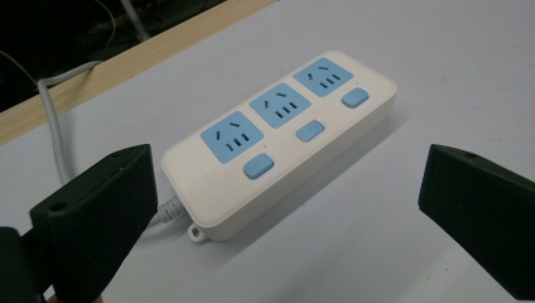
The overall length of the power strip @ x=278, y=138 works out to 18 cm.
The power strip @ x=278, y=138 has a depth from the camera of 18 cm.
The width across the power strip @ x=278, y=138 works out to 7 cm.
